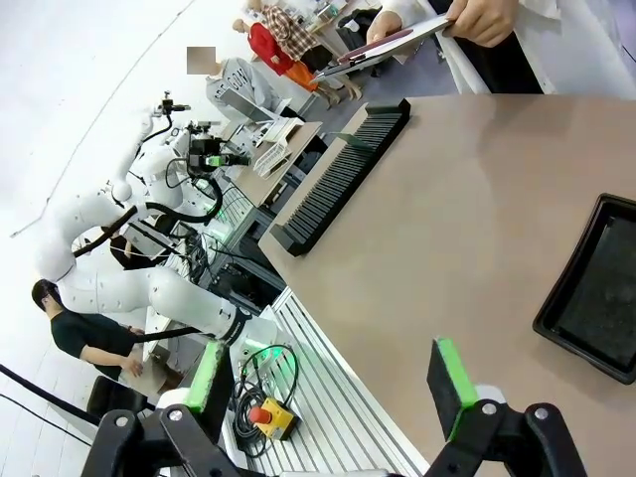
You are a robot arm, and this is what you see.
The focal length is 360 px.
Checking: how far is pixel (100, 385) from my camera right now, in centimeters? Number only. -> 250.0
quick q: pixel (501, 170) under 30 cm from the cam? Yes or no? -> no
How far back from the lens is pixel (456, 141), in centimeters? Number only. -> 65.5
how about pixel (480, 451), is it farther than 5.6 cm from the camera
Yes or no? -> yes
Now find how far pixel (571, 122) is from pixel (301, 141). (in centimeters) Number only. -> 168.7
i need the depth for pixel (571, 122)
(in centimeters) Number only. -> 44.4
